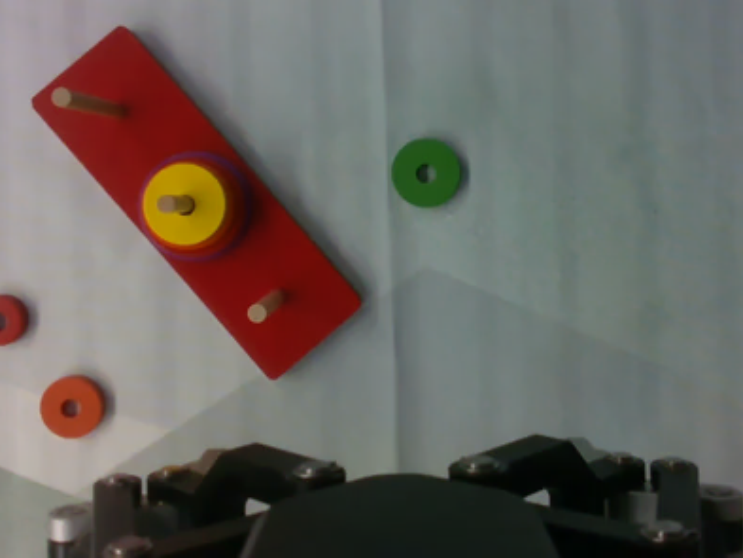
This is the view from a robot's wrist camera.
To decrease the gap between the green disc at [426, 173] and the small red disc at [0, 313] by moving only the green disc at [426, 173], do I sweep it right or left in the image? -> left
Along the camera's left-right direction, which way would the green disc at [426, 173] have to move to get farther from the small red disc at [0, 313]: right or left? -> right
